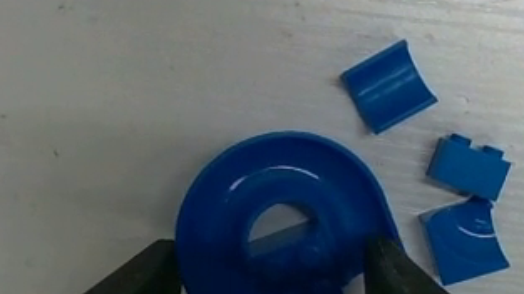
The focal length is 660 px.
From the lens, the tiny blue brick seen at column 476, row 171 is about 15 centimeters away.
